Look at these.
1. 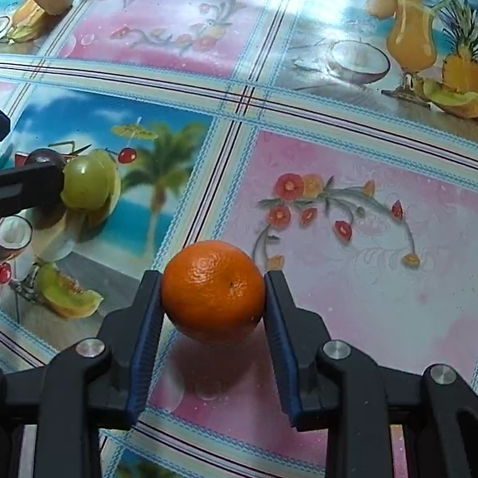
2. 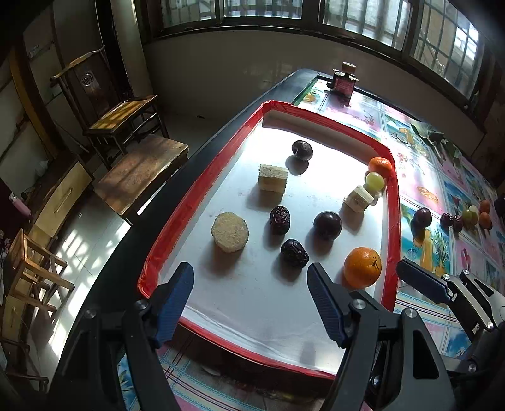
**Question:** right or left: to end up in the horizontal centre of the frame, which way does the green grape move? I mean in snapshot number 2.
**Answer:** left

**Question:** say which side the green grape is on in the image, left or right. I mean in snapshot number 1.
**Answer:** left

